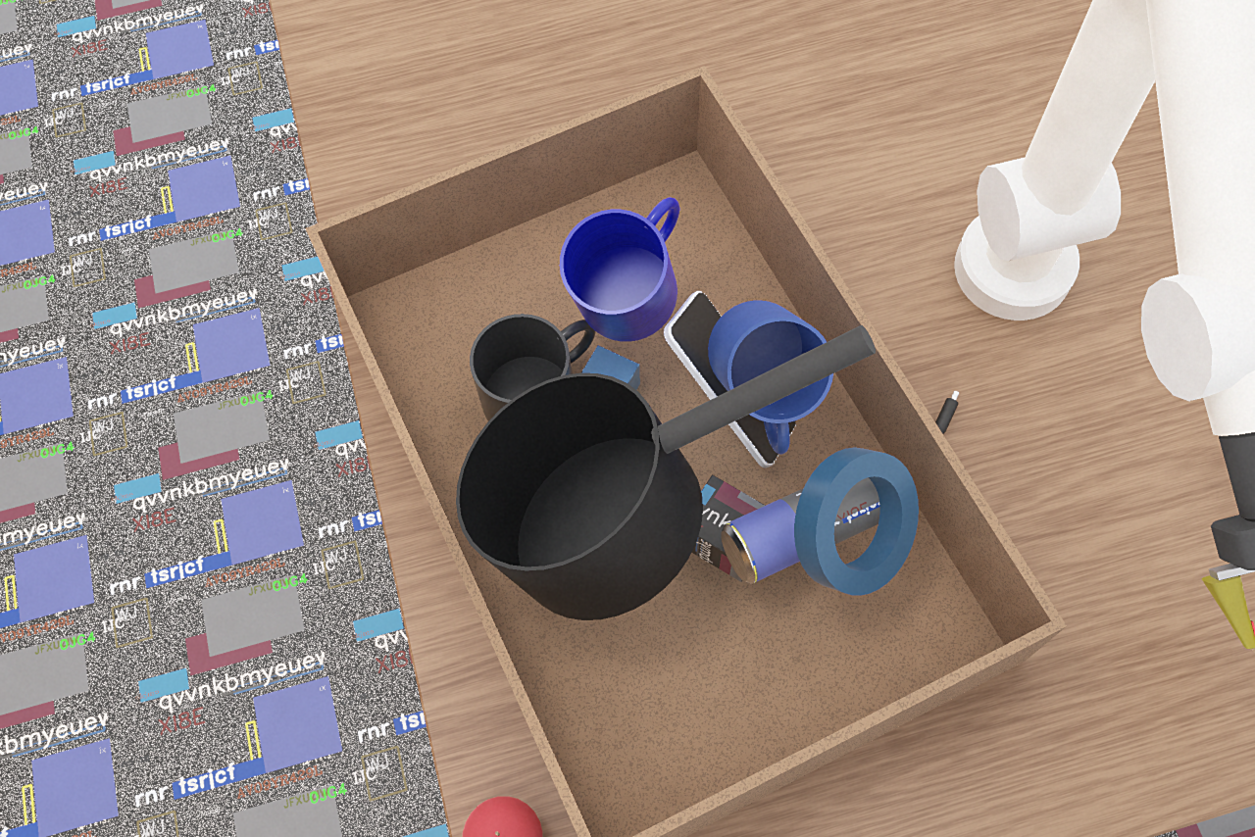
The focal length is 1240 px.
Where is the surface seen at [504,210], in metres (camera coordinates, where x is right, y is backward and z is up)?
(-0.120, -1.209, 0.203)

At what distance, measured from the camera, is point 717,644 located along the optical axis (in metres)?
1.07

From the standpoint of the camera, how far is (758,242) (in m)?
1.22

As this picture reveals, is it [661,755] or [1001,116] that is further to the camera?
[1001,116]

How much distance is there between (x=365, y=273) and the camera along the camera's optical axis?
119.4cm

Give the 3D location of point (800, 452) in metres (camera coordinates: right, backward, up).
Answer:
(0.158, -1.137, -0.031)

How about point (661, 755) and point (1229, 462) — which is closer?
point (1229, 462)

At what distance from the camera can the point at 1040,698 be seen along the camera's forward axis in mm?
1046

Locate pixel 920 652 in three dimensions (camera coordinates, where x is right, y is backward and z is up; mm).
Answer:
(250, -1060, -199)

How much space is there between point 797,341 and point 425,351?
358mm

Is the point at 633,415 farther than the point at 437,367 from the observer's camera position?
No

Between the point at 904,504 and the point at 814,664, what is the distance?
0.17 metres

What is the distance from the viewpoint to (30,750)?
6.297 ft

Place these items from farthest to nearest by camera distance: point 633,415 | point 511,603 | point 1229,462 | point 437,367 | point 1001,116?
point 1001,116
point 437,367
point 511,603
point 633,415
point 1229,462

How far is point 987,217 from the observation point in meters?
1.12

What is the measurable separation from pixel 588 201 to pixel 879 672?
21.26 inches

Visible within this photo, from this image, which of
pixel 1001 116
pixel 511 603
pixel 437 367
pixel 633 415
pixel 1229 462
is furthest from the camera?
pixel 1001 116

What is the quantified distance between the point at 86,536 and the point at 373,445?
1134mm

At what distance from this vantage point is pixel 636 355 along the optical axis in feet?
3.87

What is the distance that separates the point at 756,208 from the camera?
1179 mm

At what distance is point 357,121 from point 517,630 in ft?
1.89

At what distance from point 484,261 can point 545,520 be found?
1.050ft

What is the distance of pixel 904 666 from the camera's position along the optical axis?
3.463 ft
